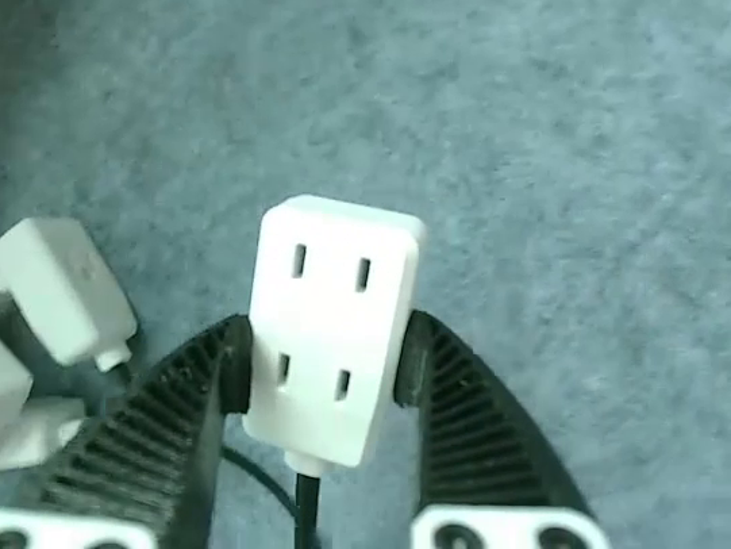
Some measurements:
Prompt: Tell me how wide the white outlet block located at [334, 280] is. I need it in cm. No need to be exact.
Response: The white outlet block located at [334, 280]: about 3 cm.

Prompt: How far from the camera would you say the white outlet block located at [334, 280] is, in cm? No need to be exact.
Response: 12 cm, roughly.

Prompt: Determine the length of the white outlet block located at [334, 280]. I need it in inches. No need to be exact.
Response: 2 in.

